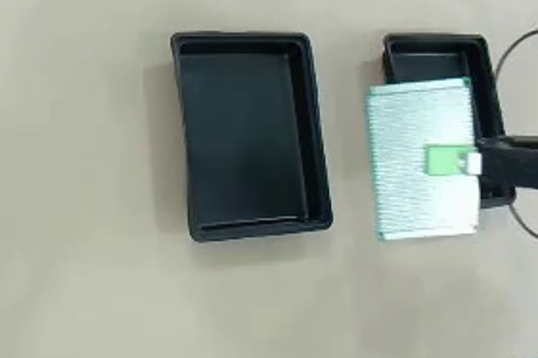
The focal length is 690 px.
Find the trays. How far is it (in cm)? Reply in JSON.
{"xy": [251, 134], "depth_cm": 64.6}
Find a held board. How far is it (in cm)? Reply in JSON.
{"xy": [420, 161], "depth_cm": 50.6}
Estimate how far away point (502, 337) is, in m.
0.713
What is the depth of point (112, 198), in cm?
61.4
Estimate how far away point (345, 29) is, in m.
0.675
